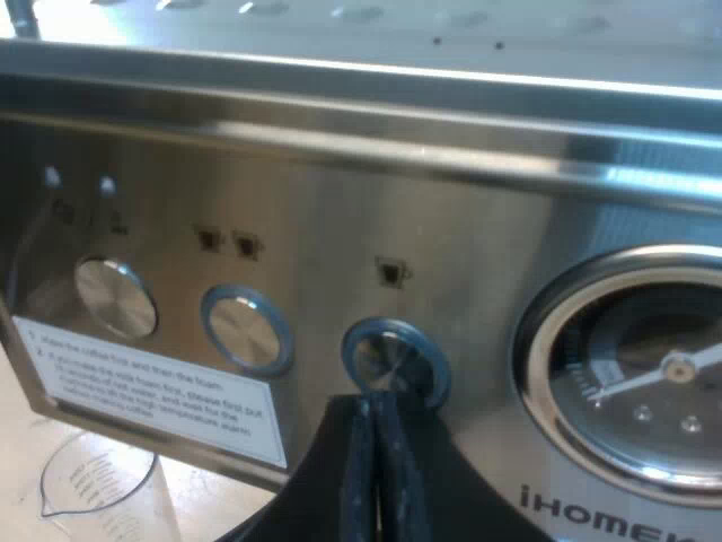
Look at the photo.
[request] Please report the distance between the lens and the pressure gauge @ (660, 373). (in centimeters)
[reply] 10
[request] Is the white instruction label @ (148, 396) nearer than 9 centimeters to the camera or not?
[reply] no
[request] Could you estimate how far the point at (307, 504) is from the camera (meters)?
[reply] 0.08
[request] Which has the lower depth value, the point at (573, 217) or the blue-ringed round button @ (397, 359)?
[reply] point at (573, 217)
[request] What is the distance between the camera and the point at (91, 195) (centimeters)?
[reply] 13
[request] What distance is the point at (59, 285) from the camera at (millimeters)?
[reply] 147
